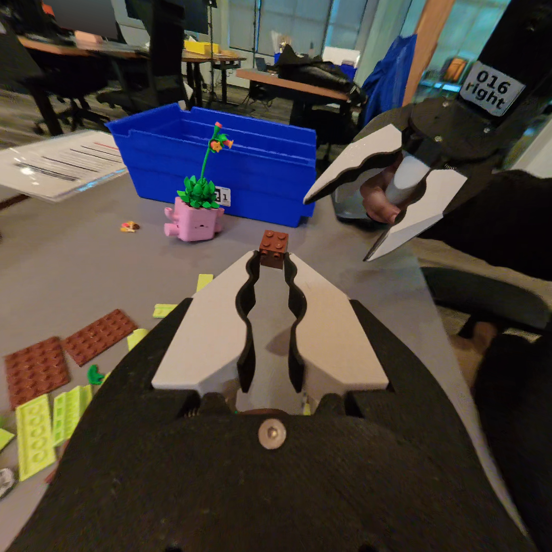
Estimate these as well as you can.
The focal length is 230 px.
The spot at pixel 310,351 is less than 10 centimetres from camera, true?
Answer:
yes
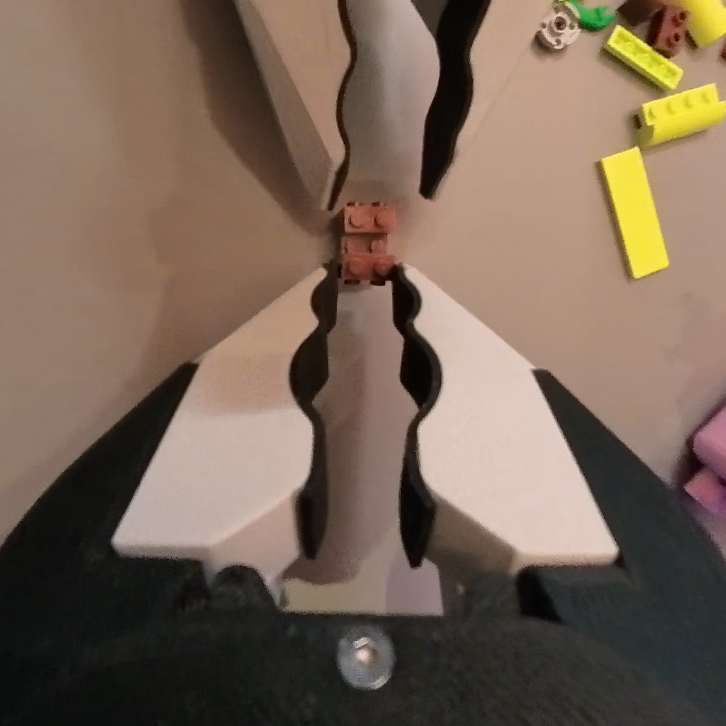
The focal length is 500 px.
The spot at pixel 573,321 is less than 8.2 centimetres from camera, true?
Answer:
no
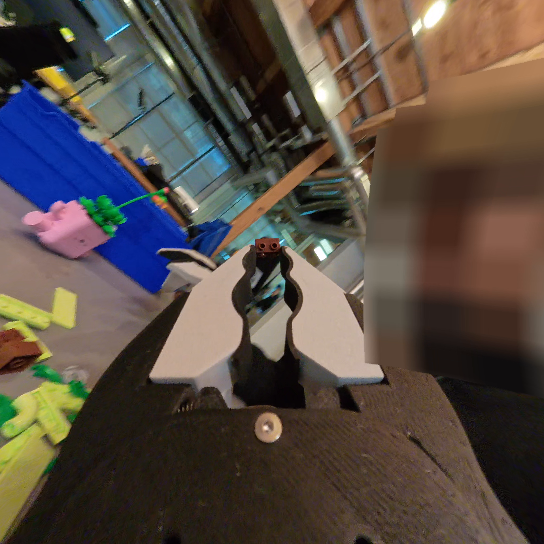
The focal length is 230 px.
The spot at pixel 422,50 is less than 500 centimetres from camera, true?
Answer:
yes
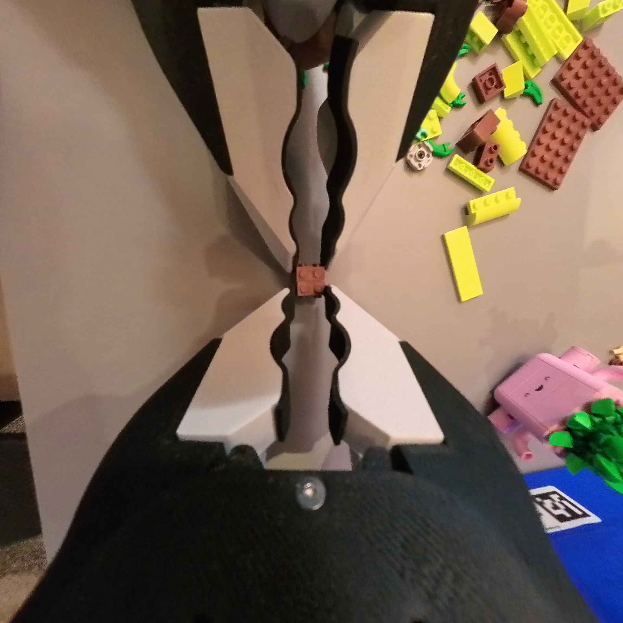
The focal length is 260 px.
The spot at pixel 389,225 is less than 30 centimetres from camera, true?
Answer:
yes
